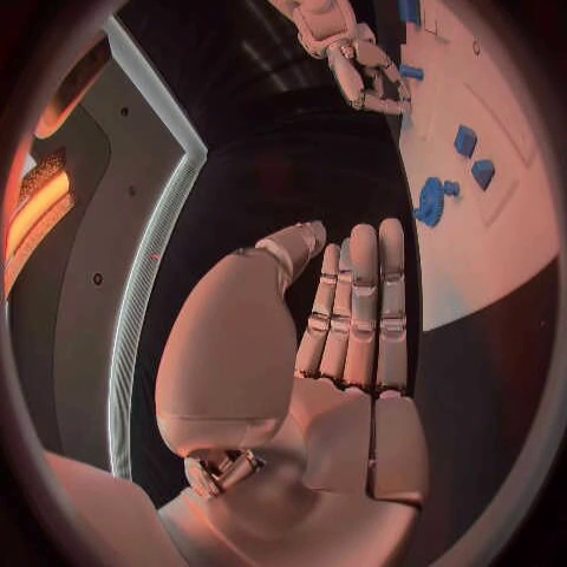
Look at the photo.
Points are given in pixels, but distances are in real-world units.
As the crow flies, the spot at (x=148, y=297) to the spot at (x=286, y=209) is 129.4 centimeters.
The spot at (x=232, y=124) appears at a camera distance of 107.2 centimeters.
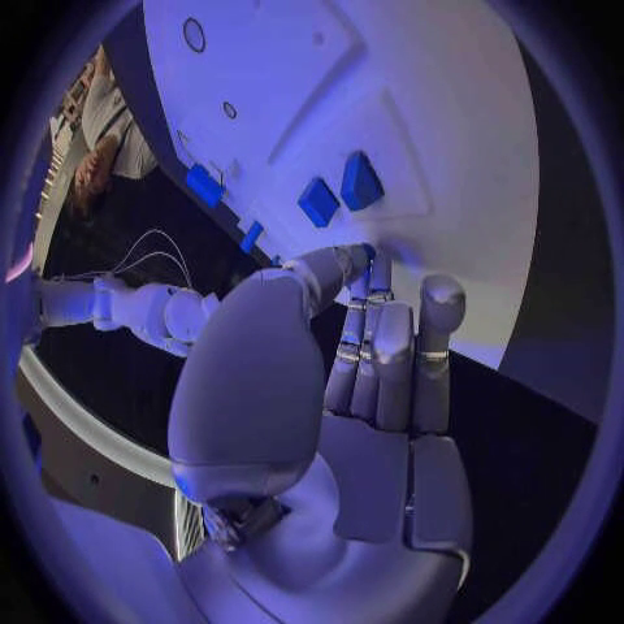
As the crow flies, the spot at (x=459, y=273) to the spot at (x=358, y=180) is 7.8 centimeters.
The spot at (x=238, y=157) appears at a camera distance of 13.0 centimeters.
